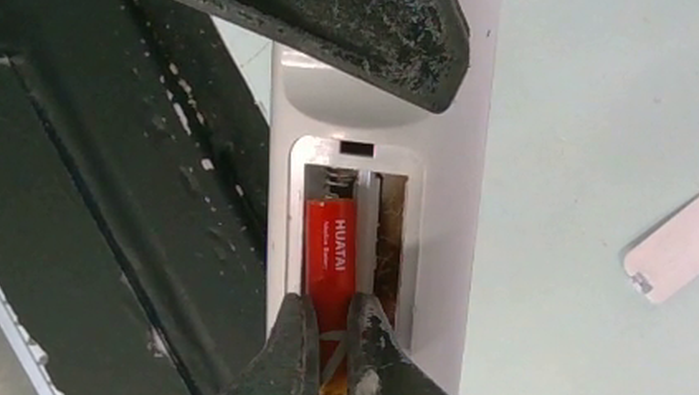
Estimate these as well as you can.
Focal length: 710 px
How much more distant than point (306, 124) is point (83, 70)? Tell me briefly.

Depth-wise, point (83, 70) exceeds point (306, 124) by 0.192m.

Tell me if point (491, 242) is beyond 0.1m from the camera. Answer yes or no.

Yes.

From this vantage point, how far off is point (349, 146)? Tell me briefly.

The distance between the lens and point (349, 146) is 0.139m.

Checking: how far is point (123, 256) from my camera right now? Tell me briefly.

The image puts point (123, 256) at a depth of 0.332m.

What's the distance to point (281, 318) from the camera position? Tell me briefly.

Point (281, 318) lies at roughly 0.121m from the camera.

Let me know the depth of point (575, 45). Tell me briefly.

Point (575, 45) appears at a camera distance of 0.319m.

